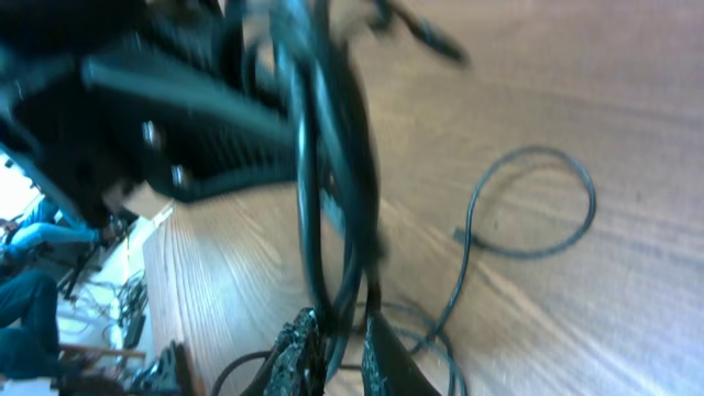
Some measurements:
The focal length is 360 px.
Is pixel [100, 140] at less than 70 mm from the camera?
nope
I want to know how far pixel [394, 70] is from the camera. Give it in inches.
24.8 in
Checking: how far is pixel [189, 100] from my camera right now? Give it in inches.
4.1 in
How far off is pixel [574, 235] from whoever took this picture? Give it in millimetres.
311 mm
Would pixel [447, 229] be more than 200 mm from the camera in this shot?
yep
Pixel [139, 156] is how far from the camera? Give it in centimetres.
13.2 cm
